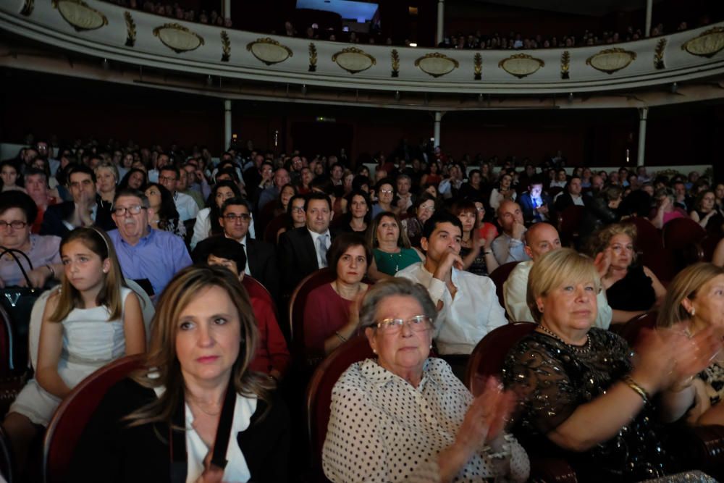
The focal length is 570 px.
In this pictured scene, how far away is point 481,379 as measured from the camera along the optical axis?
5.91ft

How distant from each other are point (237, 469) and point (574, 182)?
22.4ft

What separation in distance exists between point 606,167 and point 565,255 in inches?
587

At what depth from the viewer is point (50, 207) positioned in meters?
3.53

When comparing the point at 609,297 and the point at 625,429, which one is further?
the point at 609,297

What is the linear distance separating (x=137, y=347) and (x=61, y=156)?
6408mm

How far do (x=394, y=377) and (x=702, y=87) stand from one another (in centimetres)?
1339

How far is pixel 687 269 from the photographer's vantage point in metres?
2.03

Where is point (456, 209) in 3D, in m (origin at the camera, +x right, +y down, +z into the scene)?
(0.70, -0.24, 4.22)

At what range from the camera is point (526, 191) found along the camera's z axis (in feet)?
22.5

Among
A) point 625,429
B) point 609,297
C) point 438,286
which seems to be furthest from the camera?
point 609,297

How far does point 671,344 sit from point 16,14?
9403mm

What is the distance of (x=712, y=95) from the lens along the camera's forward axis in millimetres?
12008

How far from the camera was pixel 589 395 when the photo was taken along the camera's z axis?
1612 millimetres

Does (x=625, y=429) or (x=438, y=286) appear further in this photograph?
(x=438, y=286)

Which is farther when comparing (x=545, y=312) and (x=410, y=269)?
(x=410, y=269)

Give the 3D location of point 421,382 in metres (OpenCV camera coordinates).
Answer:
(0.17, 0.40, 1.59)

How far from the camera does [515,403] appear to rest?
1419mm

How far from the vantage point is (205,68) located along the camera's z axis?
11586 millimetres

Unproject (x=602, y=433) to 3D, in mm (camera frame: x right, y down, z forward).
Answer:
(623, 496, 1468)

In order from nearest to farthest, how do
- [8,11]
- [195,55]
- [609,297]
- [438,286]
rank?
[438,286] → [609,297] → [8,11] → [195,55]

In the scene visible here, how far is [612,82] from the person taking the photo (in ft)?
42.5

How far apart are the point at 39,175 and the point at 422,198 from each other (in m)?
2.92
